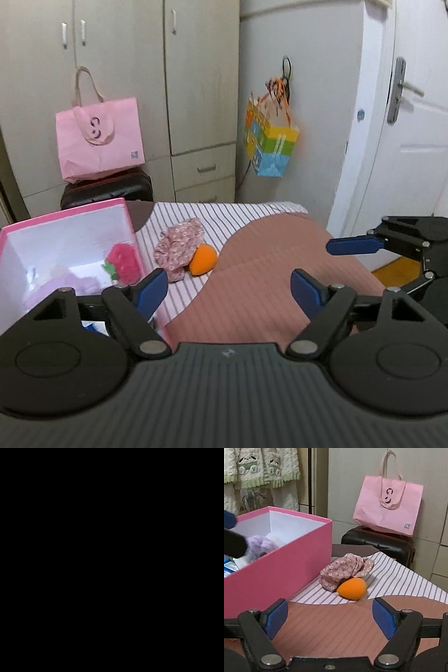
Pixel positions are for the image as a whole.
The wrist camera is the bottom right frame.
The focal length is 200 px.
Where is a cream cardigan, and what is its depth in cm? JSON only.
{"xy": [257, 452], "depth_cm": 100.5}
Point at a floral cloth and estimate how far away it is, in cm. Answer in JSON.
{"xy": [343, 569], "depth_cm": 35.0}
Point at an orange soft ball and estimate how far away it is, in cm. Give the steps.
Location: (352, 588)
Edges: (341, 597), (365, 582)
Size in pixels = √((365 − 341)² + (597 − 582)²) = 28 px
True size ≈ 5.1 cm
Depth = focal length × true size ÷ size in pixels = 200 × 5.1 ÷ 28 = 36.4 cm
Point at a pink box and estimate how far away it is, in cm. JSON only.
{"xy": [273, 572], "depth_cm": 29.7}
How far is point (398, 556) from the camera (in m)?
0.882
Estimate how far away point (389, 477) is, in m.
0.951
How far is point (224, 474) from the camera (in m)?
0.920
